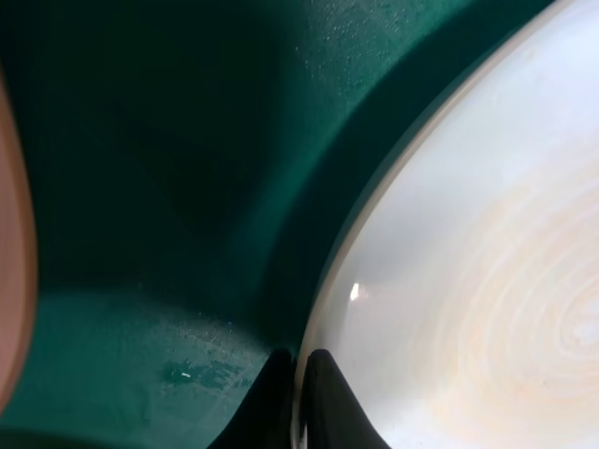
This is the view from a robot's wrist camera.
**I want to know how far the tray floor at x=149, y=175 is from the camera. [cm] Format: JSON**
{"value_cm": 7.9}

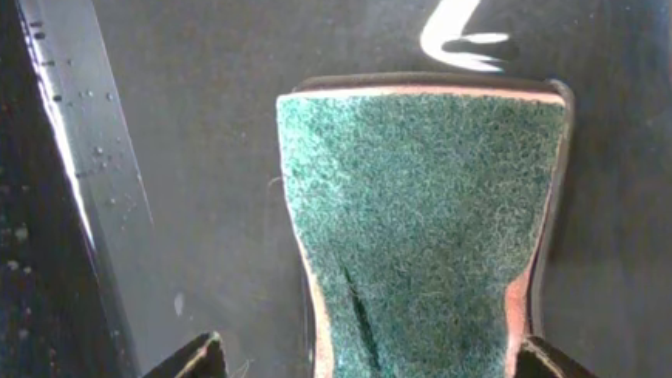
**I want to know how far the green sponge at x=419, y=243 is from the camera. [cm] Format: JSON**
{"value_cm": 9.6}

